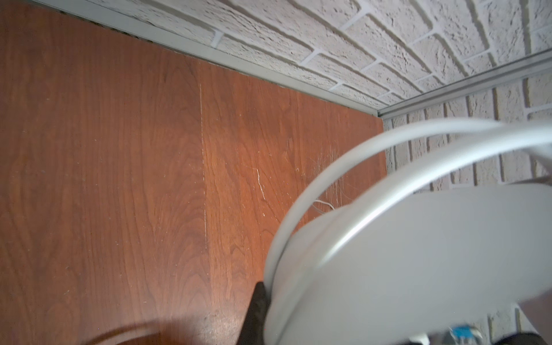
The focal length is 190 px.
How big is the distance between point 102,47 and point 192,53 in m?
0.113

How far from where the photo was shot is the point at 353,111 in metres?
0.544

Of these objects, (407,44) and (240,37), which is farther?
(407,44)

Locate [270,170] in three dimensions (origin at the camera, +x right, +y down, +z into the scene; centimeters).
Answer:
(-0.2, -1.4, 36.3)

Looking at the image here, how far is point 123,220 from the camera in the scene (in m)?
0.232

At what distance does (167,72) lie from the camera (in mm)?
270

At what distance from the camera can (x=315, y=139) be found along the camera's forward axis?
442 mm

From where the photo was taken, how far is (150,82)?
0.846 feet

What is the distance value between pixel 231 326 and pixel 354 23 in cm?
49.2

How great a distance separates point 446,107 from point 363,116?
229mm

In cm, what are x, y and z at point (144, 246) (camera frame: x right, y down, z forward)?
(-15.9, 7.9, 24.2)

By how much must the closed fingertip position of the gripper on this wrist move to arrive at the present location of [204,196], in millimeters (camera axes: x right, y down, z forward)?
(-99, -26, 196)

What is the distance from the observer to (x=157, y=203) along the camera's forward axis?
10.00 inches

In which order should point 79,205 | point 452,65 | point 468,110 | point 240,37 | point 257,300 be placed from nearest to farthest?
point 257,300
point 79,205
point 240,37
point 452,65
point 468,110

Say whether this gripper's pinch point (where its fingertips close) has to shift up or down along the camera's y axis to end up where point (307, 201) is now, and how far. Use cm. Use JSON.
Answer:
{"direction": "up", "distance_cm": 4.2}

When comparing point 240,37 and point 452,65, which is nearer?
point 240,37

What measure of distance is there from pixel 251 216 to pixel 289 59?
0.969 ft

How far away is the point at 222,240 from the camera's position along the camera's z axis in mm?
301

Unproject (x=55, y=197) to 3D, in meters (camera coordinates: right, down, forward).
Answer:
(-0.224, 0.018, 0.201)

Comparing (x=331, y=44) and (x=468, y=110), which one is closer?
(x=331, y=44)

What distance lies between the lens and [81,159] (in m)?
0.214

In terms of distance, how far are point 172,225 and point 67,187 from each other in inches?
4.41

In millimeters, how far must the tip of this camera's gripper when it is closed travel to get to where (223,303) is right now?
249

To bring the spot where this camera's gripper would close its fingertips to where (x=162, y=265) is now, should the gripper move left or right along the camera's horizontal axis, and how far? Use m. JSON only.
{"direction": "left", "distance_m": 0.141}

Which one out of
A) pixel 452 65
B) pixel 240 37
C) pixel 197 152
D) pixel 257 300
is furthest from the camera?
pixel 452 65

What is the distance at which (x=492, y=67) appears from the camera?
45.7 cm

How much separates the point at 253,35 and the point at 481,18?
37.9 centimetres
